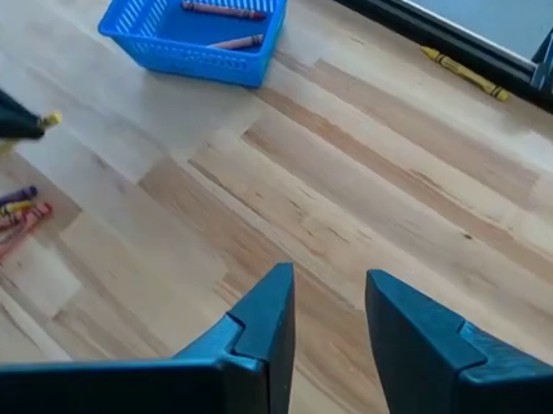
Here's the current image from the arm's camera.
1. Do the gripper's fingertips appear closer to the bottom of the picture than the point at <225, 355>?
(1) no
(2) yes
1
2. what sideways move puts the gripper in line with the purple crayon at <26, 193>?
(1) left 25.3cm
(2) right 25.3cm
1
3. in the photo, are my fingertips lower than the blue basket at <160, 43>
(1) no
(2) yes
2
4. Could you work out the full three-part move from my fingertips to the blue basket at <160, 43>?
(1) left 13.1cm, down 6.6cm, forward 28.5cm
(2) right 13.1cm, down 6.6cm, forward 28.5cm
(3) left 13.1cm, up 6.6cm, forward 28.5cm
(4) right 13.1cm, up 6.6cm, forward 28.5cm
3
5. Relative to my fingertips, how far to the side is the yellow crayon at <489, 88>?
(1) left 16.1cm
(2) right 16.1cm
2
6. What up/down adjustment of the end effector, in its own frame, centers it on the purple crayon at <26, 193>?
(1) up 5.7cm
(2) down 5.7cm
2
